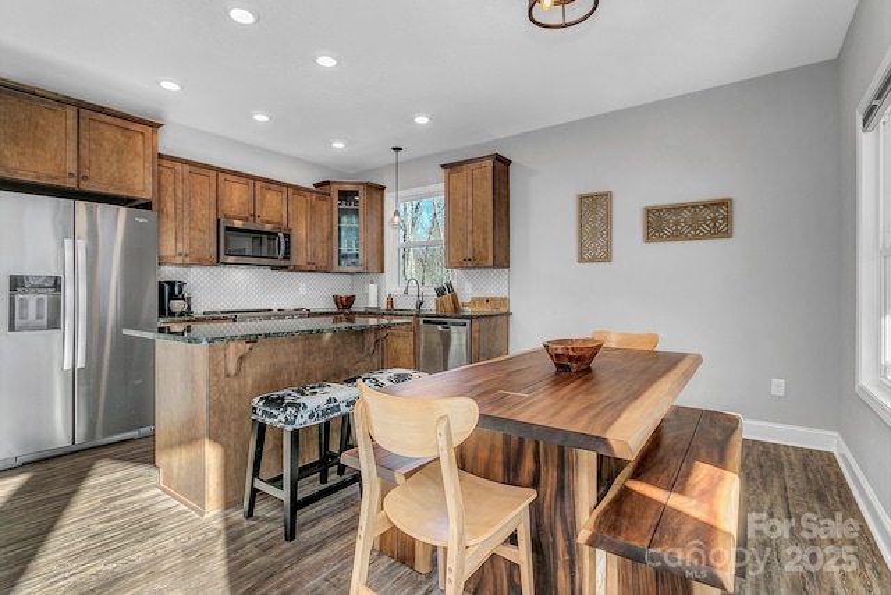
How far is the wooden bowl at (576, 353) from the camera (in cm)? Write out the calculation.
Edge pixels: (542, 345), (603, 344)
Actual size ≈ 25.2 cm
Apparent size = √((603 − 542)² + (345 − 344)²) = 61 px
Focal length ≈ 430 px
Distance from the camera = focal length × actual size / apparent size = 430 × 25.2 / 61 = 177.6 cm
